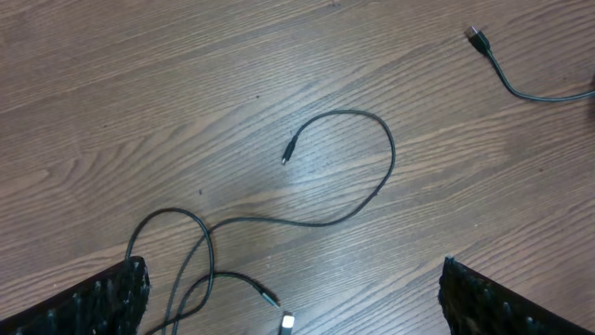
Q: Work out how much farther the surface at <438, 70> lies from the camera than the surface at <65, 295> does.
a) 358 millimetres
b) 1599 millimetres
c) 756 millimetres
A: a
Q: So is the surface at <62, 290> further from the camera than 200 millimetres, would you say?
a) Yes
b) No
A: a
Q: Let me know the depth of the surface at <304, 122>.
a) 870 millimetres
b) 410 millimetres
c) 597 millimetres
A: b
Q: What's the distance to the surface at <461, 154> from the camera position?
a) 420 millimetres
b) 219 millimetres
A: a
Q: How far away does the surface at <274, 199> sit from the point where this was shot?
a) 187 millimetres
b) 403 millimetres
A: b
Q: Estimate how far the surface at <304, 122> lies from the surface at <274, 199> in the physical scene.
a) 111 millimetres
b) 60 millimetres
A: a
